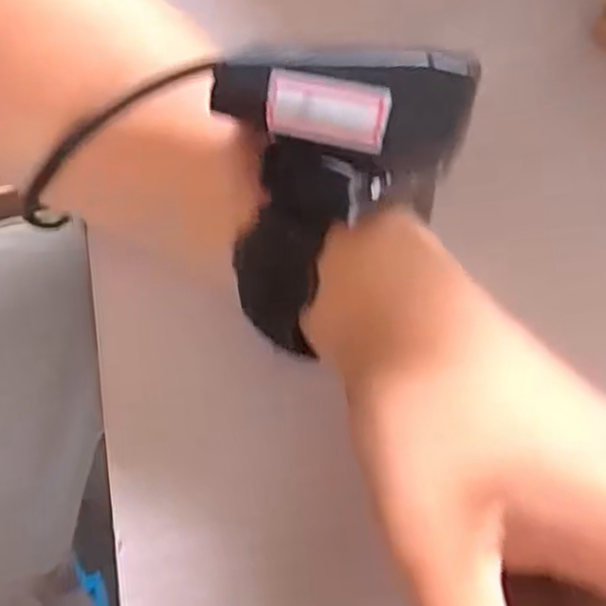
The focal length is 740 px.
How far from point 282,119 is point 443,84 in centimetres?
4.4

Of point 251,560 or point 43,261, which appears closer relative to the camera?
point 251,560

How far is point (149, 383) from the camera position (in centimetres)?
27.6

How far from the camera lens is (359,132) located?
7.64 inches

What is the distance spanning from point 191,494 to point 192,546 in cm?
1.7

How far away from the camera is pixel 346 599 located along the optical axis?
0.882ft

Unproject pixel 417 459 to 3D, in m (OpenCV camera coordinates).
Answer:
(0.029, 0.039, 0.200)

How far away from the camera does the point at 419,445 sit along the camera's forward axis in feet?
0.66

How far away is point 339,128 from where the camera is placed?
19.5 centimetres

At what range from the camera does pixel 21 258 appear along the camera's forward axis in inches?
18.55

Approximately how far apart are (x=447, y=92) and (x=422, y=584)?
0.12 metres

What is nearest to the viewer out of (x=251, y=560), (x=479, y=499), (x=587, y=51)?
(x=479, y=499)

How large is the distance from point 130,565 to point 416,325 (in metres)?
0.13

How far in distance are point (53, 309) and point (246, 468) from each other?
23.9 centimetres

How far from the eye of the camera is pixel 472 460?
199 mm

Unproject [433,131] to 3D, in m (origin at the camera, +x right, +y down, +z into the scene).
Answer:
(0.034, -0.046, 0.193)

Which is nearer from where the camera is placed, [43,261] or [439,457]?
[439,457]

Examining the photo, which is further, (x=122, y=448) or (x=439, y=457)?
(x=122, y=448)

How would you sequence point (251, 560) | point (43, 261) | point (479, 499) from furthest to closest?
point (43, 261) > point (251, 560) > point (479, 499)

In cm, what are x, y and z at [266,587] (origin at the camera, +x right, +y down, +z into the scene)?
(-1.4, 9.5, 26.8)

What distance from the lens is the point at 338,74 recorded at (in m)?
0.19

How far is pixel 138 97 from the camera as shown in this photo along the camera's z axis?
222mm

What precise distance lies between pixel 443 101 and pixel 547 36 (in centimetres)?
16.9
